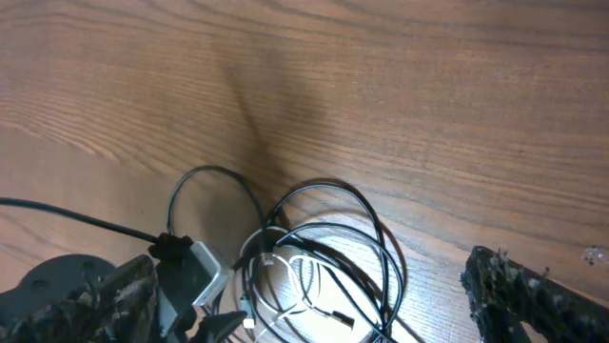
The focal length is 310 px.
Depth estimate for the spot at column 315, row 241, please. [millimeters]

~335 millimeters

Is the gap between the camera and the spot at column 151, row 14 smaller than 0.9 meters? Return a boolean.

True

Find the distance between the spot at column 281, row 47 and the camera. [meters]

~0.335 meters

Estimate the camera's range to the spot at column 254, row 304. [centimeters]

~37.6 centimeters

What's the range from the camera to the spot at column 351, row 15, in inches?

~11.8 inches

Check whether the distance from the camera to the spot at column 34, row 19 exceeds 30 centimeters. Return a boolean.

True

